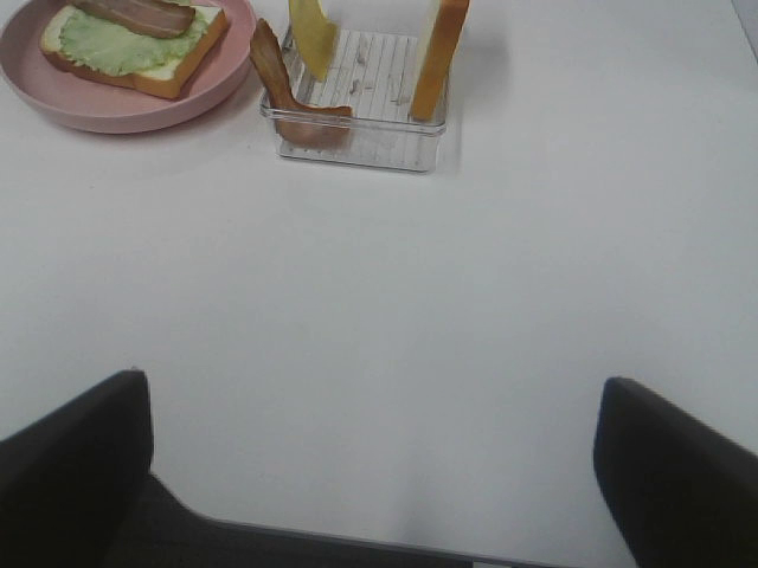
Quick one: in the image, is the plate at pixel (83, 105) right of the cheese slice at pixel (314, 32) or left of it?
left
Based on this camera view, which vertical direction (down or up) increases the gripper's clearance from the cheese slice at pixel (314, 32)?
down
Would 0.7 meters of travel straight ahead put the fingertips short of the cheese slice at pixel (314, 32)? (yes/no)
no
